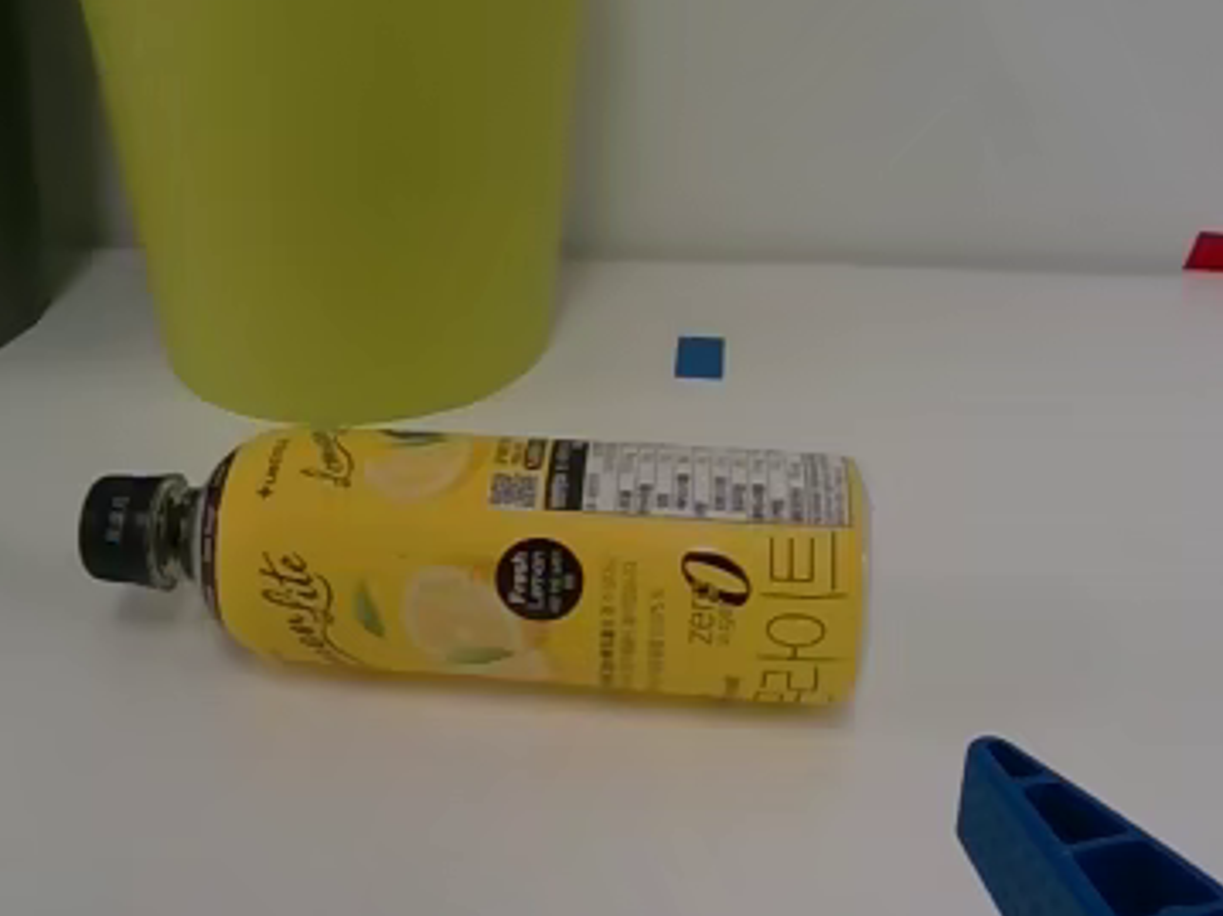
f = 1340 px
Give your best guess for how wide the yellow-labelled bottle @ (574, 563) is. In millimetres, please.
61
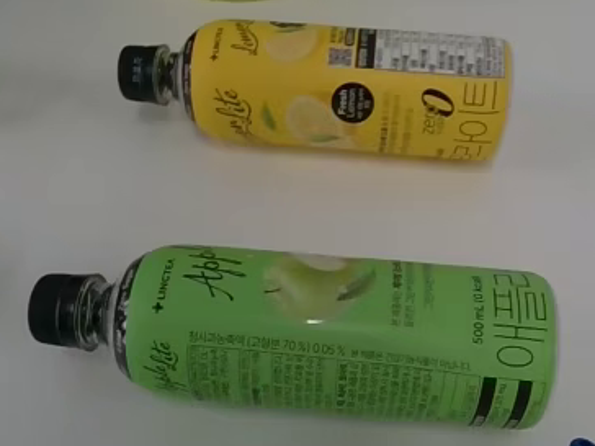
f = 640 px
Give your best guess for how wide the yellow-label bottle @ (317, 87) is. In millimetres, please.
62
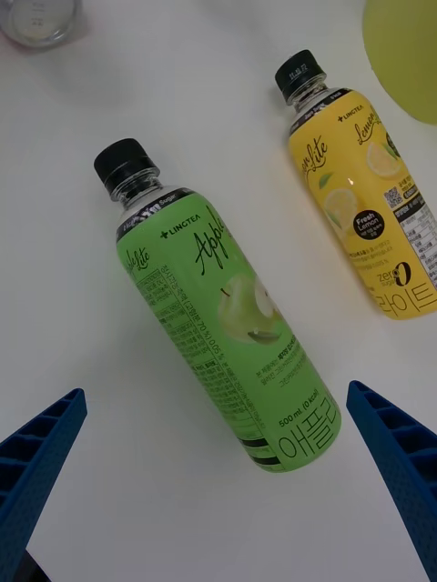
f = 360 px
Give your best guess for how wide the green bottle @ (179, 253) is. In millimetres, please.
59
